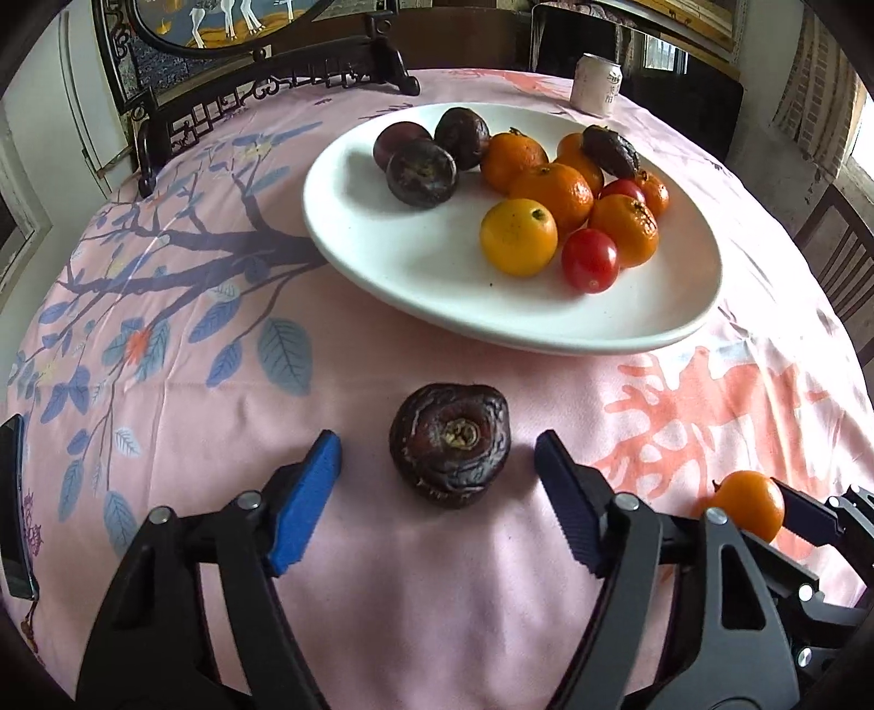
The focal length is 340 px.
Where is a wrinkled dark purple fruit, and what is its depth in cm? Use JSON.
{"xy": [450, 432], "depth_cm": 10.5}
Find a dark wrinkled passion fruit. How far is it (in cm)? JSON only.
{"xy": [462, 131], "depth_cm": 16.9}
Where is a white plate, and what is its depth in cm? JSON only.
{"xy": [423, 262], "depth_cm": 16.1}
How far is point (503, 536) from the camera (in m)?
0.10
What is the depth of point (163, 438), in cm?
11.4
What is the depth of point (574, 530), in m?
0.08
